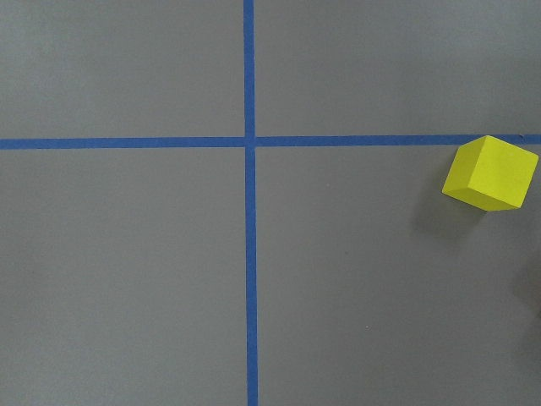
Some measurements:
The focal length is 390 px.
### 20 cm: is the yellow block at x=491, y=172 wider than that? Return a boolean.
False

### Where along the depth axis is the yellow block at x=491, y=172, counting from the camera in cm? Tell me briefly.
I'd estimate 33.3 cm.

